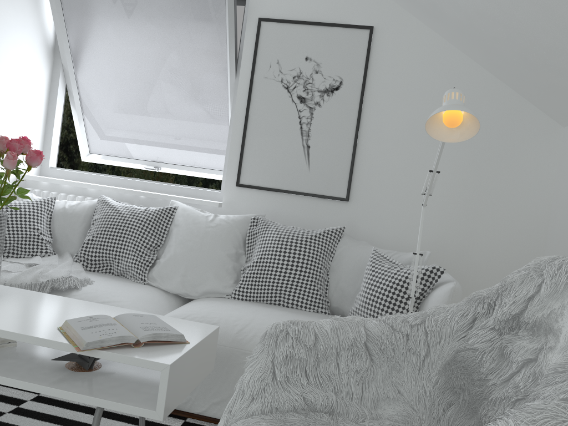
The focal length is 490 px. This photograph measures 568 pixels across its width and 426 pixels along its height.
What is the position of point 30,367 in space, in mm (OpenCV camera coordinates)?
(-794, 484, 1542)

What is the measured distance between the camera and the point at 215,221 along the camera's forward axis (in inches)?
108

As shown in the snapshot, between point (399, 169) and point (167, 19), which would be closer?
point (399, 169)

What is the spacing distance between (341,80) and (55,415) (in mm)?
2316

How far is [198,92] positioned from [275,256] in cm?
150

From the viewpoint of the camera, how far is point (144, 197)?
10.7ft

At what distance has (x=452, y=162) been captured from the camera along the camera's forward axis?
2.92 metres

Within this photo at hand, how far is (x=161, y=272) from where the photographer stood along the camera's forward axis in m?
2.61

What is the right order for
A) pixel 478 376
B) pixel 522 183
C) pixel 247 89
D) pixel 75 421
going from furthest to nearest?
pixel 247 89 > pixel 522 183 > pixel 75 421 > pixel 478 376

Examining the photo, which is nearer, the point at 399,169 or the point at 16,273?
the point at 16,273

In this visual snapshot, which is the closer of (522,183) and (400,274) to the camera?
(400,274)

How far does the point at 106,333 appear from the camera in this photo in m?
1.44

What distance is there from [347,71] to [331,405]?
2.22 metres

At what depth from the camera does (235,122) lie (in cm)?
314

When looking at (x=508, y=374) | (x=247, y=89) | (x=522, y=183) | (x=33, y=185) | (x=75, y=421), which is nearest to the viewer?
(x=508, y=374)

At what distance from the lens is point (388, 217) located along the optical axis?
9.79ft

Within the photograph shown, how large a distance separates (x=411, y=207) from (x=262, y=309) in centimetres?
117

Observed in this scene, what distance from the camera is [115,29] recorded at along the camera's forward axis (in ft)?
10.9

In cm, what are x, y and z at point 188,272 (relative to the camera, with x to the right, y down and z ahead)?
(-50, 31, 257)

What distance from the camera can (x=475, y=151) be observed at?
289cm

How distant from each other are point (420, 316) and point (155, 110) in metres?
2.75

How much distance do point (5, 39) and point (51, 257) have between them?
1442 millimetres

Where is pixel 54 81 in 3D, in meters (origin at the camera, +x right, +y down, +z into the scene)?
(-1.64, -0.94, 3.52)
